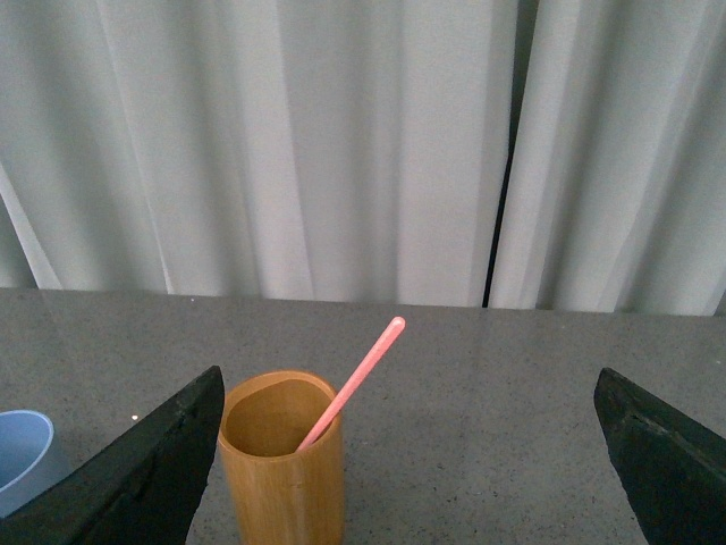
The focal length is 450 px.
Q: Compute the lateral displacement of the blue cup at (x=26, y=443) from the center of the fingertips.
A: Left 26.1 centimetres.
Q: Estimate how much forward motion is left before the fingertips draw level with the blue cup at (x=26, y=443).
A: Roughly 15.1 centimetres.
